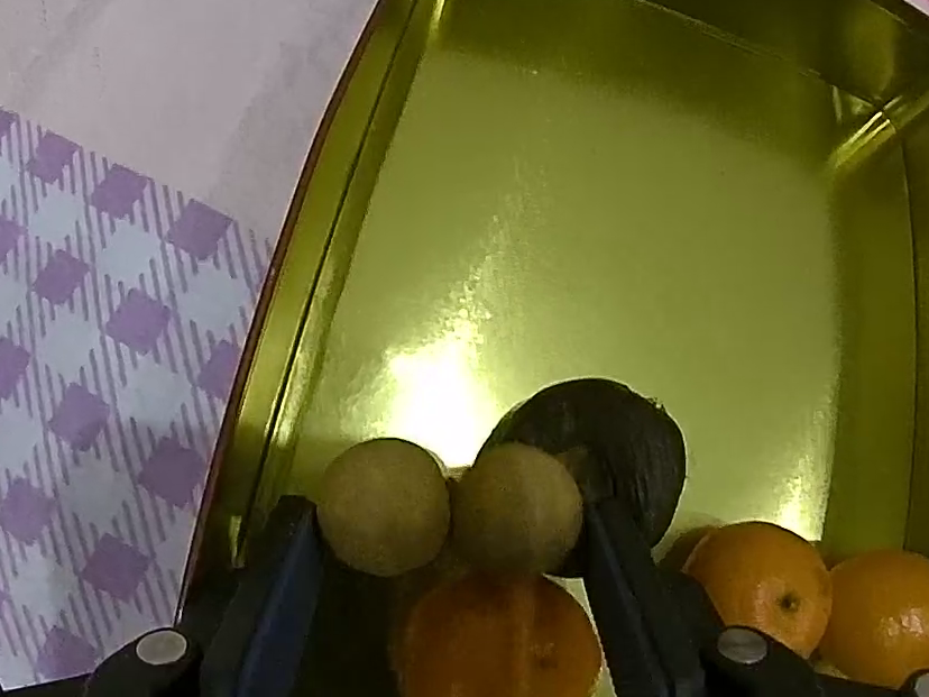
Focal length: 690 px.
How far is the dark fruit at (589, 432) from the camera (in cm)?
14.3
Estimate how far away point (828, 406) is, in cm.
17.1
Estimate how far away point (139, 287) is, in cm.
15.4
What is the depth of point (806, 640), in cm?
12.6
